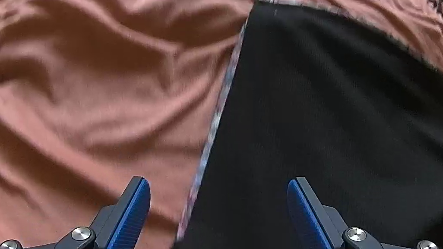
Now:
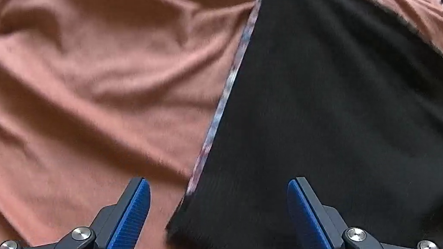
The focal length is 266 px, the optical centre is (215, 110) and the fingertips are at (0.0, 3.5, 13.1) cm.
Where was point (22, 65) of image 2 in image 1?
[17, 117]
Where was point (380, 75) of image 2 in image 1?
[369, 101]
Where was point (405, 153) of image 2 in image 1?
[395, 180]
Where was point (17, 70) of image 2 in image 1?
[12, 122]
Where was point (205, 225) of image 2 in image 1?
out of view
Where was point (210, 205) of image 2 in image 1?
[199, 247]
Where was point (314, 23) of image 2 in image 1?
[299, 54]
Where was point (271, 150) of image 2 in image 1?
[256, 192]
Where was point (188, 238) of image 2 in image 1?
out of view
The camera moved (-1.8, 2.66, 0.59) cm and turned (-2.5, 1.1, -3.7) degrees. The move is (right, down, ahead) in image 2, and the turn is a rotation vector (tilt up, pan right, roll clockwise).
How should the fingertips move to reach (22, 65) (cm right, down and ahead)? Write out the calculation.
Same point in image 1: (17, 117)
Lens distortion: too large to triangulate
Depth: about 19.5 cm
Right of the camera: about -17.7 cm
Down from the camera: about -4.2 cm
Offset = (right, down, depth) - fingertips = (-17.7, -4.2, 19.5) - (0.0, 3.5, 13.1) = (-17.7, -7.7, 6.4) cm
Would closing now pinch that exact spot? no
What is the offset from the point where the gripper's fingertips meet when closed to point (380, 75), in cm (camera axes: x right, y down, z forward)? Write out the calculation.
Same point in image 1: (369, 101)
Lens distortion: too large to triangulate
Depth: about 23.4 cm
Right of the camera: about 17.1 cm
Down from the camera: about -3.7 cm
Offset = (right, down, depth) - fingertips = (17.1, -3.7, 23.4) - (0.0, 3.5, 13.1) = (17.1, -7.2, 10.3) cm
Would closing now pinch that exact spot? no
